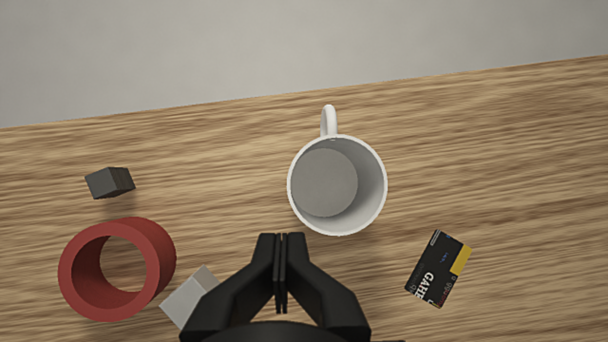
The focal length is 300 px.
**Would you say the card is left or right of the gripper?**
right

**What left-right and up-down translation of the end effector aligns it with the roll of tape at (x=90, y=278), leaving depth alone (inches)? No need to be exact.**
left 9 / down 7

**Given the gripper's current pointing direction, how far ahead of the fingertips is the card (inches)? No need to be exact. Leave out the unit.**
6

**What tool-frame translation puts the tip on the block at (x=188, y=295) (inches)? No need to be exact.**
left 4 / down 7 / forward 4

